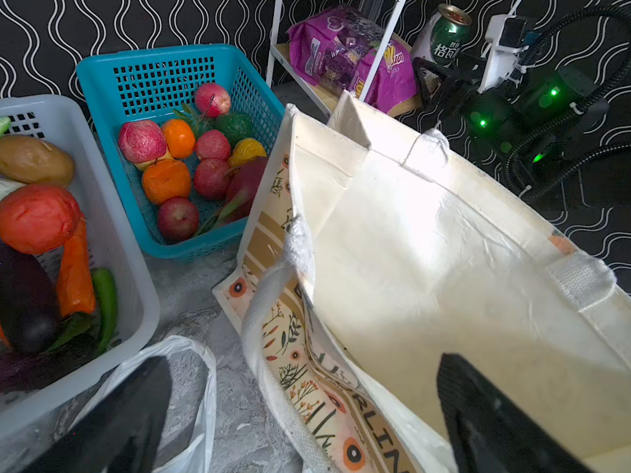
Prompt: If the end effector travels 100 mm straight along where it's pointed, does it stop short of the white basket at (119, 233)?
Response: Yes

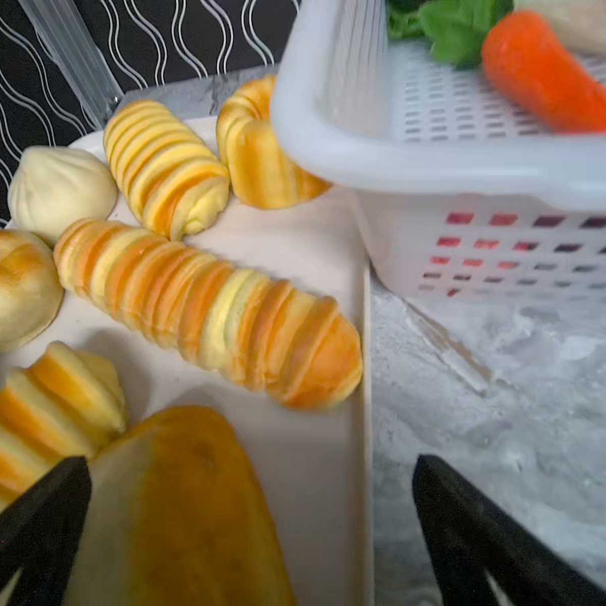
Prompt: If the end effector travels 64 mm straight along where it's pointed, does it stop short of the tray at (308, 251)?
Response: Yes

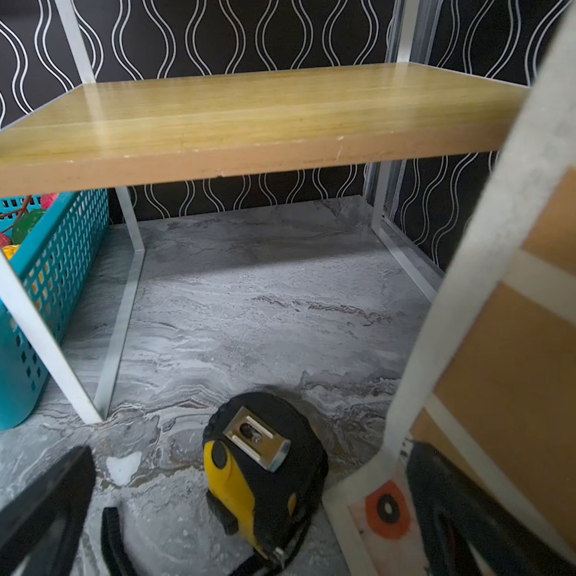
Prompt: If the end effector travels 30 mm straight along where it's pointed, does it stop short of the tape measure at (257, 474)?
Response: Yes

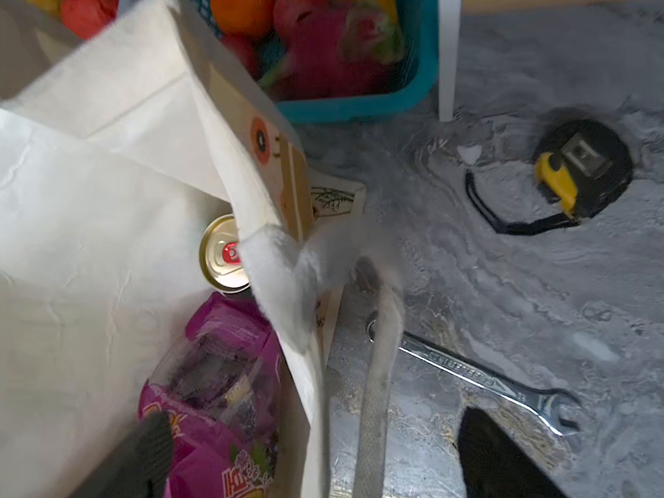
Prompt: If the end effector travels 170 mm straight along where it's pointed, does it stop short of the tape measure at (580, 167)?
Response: Yes

